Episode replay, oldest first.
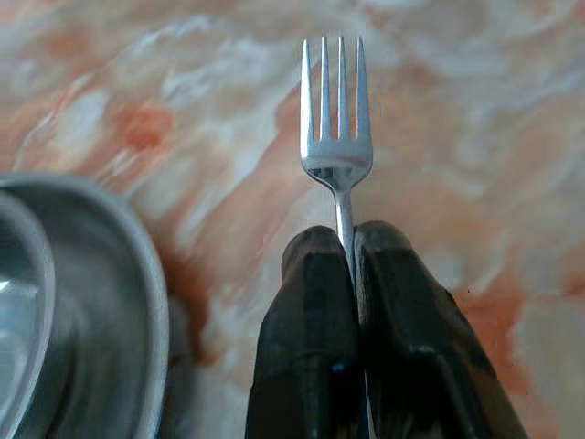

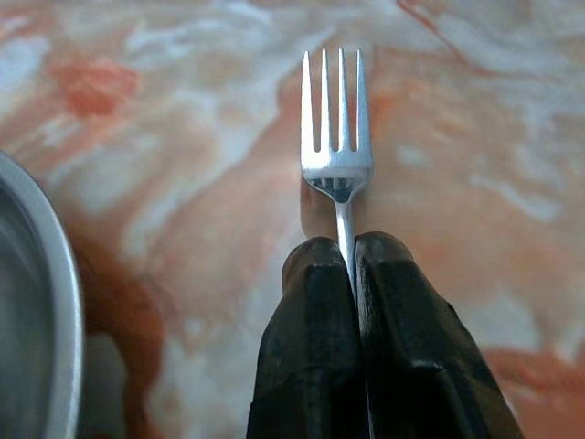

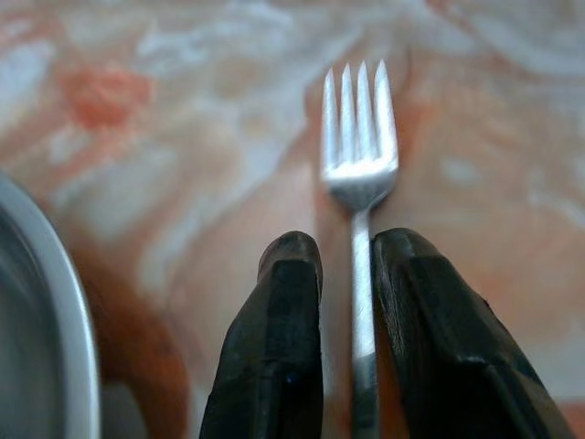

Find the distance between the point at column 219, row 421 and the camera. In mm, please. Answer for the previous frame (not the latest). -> Close to 93 millimeters.
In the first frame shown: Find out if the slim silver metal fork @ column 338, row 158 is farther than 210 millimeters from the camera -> no
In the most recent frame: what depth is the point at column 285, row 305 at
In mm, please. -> About 66 millimeters.
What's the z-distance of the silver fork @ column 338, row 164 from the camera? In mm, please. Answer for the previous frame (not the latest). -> Close to 132 millimeters.
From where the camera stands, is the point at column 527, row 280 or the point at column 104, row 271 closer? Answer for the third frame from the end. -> Looks like the point at column 527, row 280.
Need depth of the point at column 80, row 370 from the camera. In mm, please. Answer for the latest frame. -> Somewhere near 67 millimeters.
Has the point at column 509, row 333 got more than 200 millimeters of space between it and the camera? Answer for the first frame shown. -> no
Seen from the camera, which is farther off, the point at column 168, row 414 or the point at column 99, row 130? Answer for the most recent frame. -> I think the point at column 99, row 130.
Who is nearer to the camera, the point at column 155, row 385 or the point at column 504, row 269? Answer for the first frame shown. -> The closer one is the point at column 155, row 385.
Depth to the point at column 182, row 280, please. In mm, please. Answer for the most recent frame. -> Maybe 110 millimeters.
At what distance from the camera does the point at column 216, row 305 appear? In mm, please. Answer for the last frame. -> I'd say 105 millimeters.
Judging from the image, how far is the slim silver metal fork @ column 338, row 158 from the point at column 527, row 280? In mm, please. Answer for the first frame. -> 95 millimeters
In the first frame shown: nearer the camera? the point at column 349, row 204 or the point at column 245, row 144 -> The closer one is the point at column 349, row 204.
